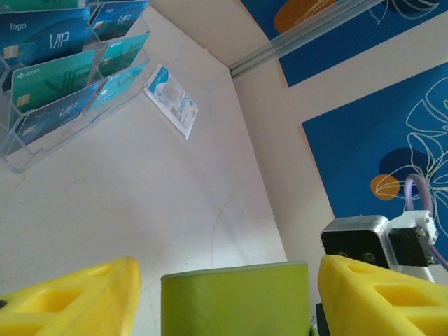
Does the spot at column 400, row 17 or the spot at column 122, row 112 sit farther from the camera?
Answer:
The spot at column 400, row 17
How much farther than the spot at column 144, row 162 is the spot at column 302, row 127 from the camera?
Answer:
~0.41 m
How far is the spot at column 272, row 294 from me, looking through this camera?
Answer:
~0.11 m
